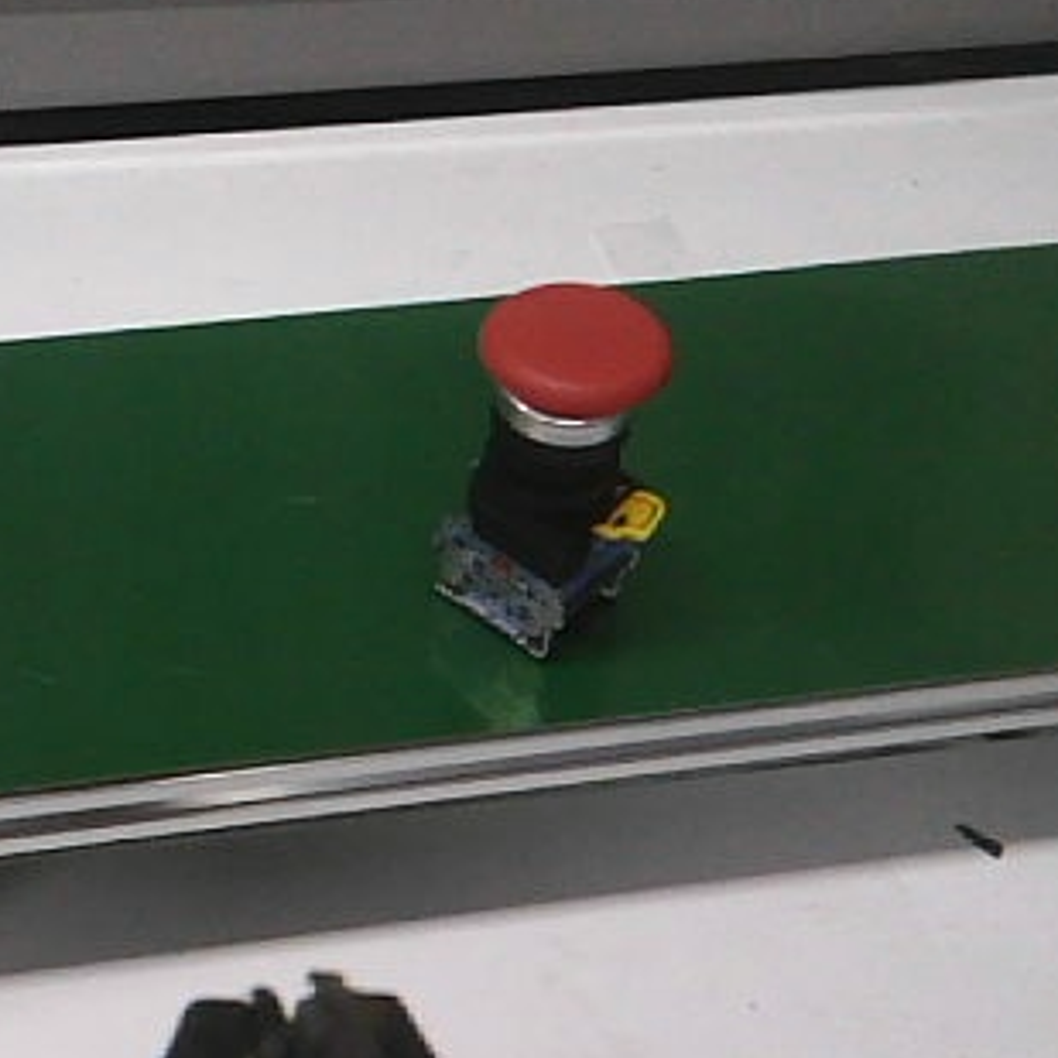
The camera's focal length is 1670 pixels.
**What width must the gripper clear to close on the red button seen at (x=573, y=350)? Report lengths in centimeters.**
3.8 centimetres

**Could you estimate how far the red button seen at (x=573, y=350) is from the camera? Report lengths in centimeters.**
33.8 centimetres

